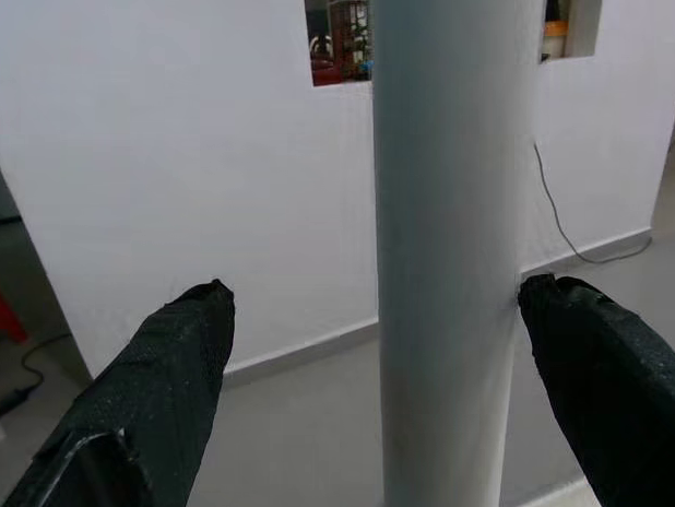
depth of the spot at pixel (187, 335): 0.08 meters
which farther the spot at pixel (487, 456) vs the spot at pixel (419, 98): the spot at pixel (487, 456)
the spot at pixel (561, 285) vs the spot at pixel (133, 387) nearer camera: the spot at pixel (133, 387)
camera depth of the spot at pixel (430, 125): 0.09 meters
depth to the spot at pixel (424, 239): 0.10 meters
the spot at pixel (487, 456)–the spot at pixel (424, 239) distance: 0.06 meters
